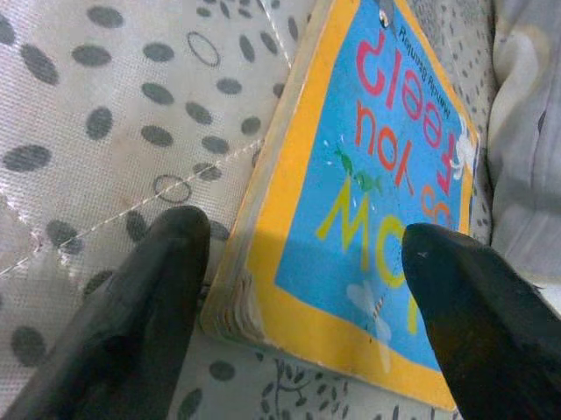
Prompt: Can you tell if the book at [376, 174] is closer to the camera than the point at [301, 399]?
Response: No

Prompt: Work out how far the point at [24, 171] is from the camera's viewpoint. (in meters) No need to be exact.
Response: About 0.08 meters

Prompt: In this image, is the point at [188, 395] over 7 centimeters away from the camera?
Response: Yes

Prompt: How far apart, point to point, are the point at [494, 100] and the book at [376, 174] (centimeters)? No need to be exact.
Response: About 21 centimeters

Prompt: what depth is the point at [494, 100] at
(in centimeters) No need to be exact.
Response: About 29 centimeters

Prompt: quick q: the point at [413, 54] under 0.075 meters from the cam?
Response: No

